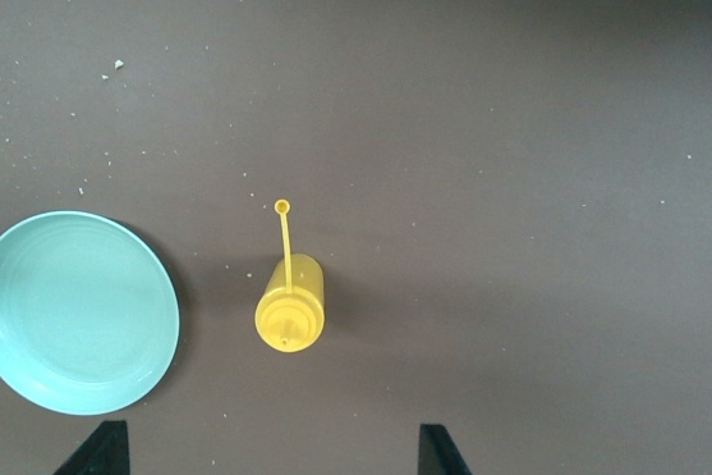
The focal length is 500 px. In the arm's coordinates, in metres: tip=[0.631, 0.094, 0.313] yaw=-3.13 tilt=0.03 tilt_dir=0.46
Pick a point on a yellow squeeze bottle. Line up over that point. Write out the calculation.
Yellow squeeze bottle: pixel (289, 316)
Going straight down, the gripper lands at: (300, 311)
Gap right in the picture ≈ -0.007 m
Gap up in the picture ≈ -0.004 m
Picture right, in the arm's axes = (cos(yaw), sin(yaw)) = (cos(-3.13), sin(-3.13)) = (-1.000, -0.012)
Picture up, in the arm's axes = (-sin(yaw), cos(yaw)) = (0.012, -1.000)
Move = gap right × picture right + gap up × picture up = -0.007 × (-1.000, -0.012) + (-0.004) × (0.012, -1.000) = (0.007, 0.004) m
Goal = tip + move = (0.631, 0.094) + (0.007, 0.004) = (0.638, 0.098) m
Distance to move = √(0.007² + 0.004²) = 0.008 m
Lined up to begin with (within 0.02 m)? 0.008 < 0.02, so yes
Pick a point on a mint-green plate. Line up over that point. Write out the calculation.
Mint-green plate: pixel (76, 315)
Going straight down, the gripper lands at: (300, 311)
Gap right in the picture ≈ -0.227 m
Gap up in the picture ≈ -0.039 m
Picture right, in the arm's axes = (cos(yaw), sin(yaw)) = (cos(-3.13), sin(-3.13)) = (-1.000, -0.012)
Picture up, in the arm's axes = (-sin(yaw), cos(yaw)) = (0.012, -1.000)
Move = gap right × picture right + gap up × picture up = -0.227 × (-1.000, -0.012) + (-0.039) × (0.012, -1.000) = (0.227, 0.042) m
Goal = tip + move = (0.631, 0.094) + (0.227, 0.042) = (0.858, 0.136) m
Distance to move = √(0.227² + 0.042²) = 0.231 m
Lined up to begin with (within 0.02 m)? 0.231 ≥ 0.02, so no
